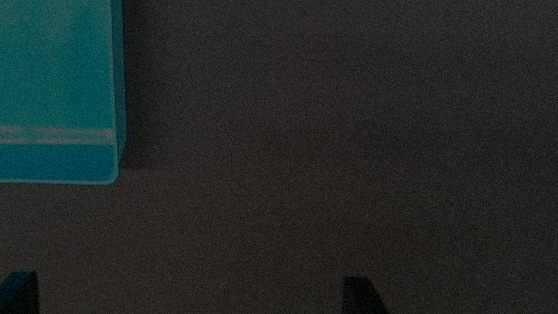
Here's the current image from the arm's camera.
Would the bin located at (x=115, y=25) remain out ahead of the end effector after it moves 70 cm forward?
nope

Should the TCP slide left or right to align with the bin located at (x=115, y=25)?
left

